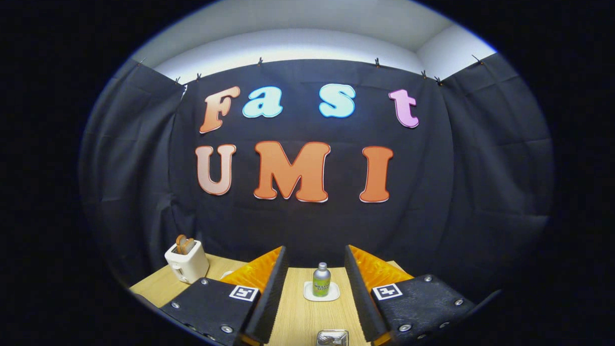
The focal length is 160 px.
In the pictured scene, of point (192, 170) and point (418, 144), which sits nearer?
point (418, 144)

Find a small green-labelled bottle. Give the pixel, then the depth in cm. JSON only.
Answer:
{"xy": [321, 280], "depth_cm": 42.8}

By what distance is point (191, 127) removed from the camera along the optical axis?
806 millimetres

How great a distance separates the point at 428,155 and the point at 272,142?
0.821m

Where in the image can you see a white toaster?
(187, 261)

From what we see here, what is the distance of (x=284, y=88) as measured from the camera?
0.762 meters

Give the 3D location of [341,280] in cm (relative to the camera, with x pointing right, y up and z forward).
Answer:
(13.8, -52.5, 54.6)

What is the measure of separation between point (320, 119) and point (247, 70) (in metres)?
0.628

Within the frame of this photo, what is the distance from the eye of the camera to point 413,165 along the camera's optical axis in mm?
722

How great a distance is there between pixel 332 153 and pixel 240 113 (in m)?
0.541

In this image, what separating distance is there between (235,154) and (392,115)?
841 mm

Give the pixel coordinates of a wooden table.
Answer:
(302, 315)

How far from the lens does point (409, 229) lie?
2.359 feet

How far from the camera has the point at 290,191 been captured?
2.493 ft

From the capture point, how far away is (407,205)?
72.9 centimetres

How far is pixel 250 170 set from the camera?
77.5 centimetres

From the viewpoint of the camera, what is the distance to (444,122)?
0.701 metres

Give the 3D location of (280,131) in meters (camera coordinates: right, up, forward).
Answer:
(-0.129, 0.229, 0.762)

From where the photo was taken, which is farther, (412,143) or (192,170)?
(192,170)

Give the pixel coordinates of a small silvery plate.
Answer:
(332, 341)
